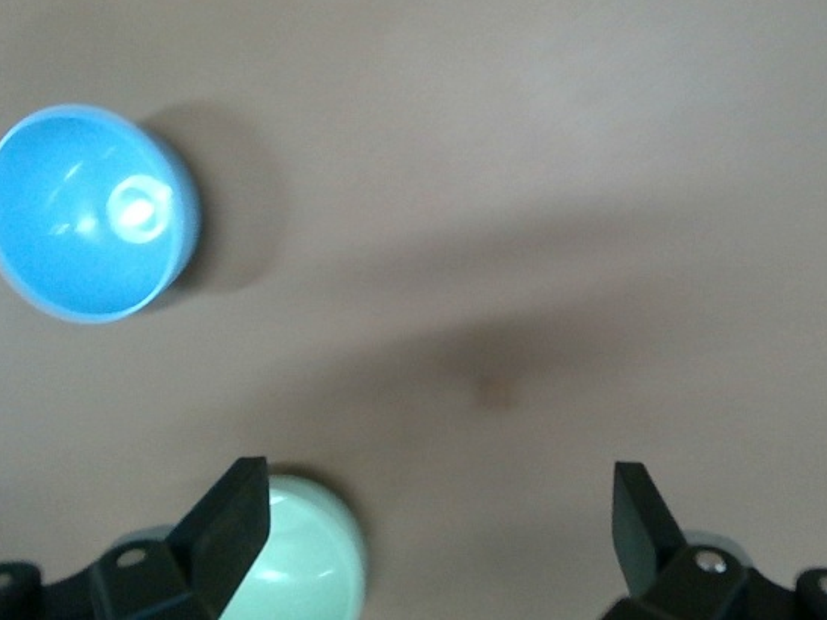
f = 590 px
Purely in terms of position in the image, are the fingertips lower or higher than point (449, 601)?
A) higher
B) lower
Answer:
A
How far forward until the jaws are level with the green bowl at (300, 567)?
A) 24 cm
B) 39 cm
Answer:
A
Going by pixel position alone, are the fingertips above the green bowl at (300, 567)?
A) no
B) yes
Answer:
B
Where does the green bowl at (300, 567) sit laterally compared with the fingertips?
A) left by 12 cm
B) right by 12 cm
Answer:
A
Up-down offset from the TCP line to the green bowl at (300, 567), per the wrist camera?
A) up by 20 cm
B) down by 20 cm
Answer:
B
